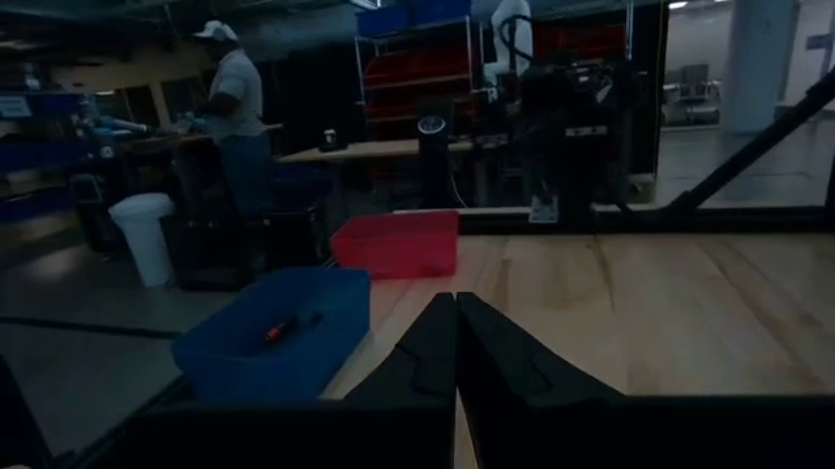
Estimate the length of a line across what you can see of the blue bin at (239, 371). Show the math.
Real span ~ 17.6 cm
Edges: (182, 336), (363, 336)
Span in the image = 363 - 182 = 181 px
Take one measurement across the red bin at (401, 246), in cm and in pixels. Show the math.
Real span ~ 17.9 cm
Edges: (333, 249), (457, 243)
Span in the image = sqrt((457 - 333)**2 + (249 - 243)**2) = 124 px
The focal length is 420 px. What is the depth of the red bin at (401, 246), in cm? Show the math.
Distance = focal length * real span / span in the image = 420 * 17.9 / 124 = 60.6 cm
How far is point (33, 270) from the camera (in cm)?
373.2
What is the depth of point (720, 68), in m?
4.24
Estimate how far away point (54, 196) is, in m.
3.97
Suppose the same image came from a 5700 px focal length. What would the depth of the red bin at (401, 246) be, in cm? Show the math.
Distance = focal length * real span / span in the image = 5700 * 17.9 / 124 = 822.8 cm
